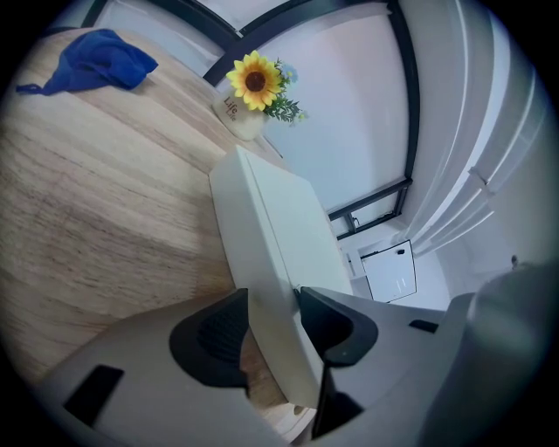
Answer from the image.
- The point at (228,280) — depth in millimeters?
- Approx. 110mm.
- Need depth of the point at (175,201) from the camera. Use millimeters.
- Approx. 102mm.
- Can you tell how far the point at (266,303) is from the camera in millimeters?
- Approx. 103mm.
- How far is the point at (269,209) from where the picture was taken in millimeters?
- Approx. 117mm.
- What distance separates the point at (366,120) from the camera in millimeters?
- Approx. 646mm.
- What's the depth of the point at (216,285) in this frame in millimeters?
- Approx. 106mm.
